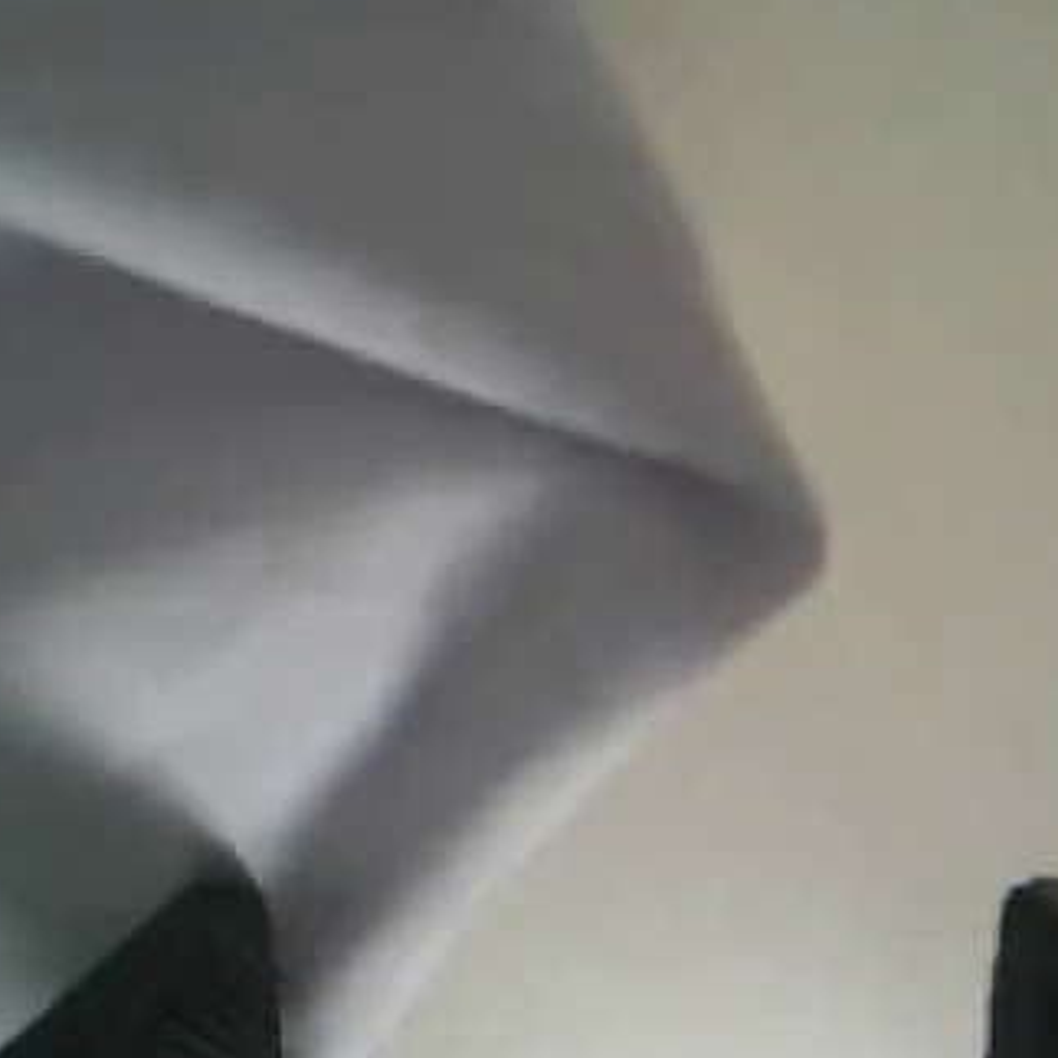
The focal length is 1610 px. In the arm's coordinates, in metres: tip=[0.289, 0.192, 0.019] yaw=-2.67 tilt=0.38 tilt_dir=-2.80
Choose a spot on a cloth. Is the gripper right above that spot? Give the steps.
Cloth: at (175, 411)
Going straight down, the gripper lands at: (522, 813)
Error right in the image ~ -0.027 m
Error up in the image ~ 0.040 m
Image right, in the arm's axes = (cos(yaw), sin(yaw)) = (cos(-2.67), sin(-2.67)) = (-0.891, -0.454)
Image up, in the arm's axes = (-sin(yaw), cos(yaw)) = (0.454, -0.891)
Move = error right * image right + error up * image up = -0.027 * (-0.891, -0.454) + 0.040 * (0.454, -0.891) = (0.042, -0.023) m
Target = tip + move = (0.289, 0.192) + (0.042, -0.023) = (0.331, 0.169) m
Length of the move = sqrt(0.042**2 + (-0.023)**2) = 0.048 m
Lined up (within 0.02 m)? 0.048 >= 0.02, so no
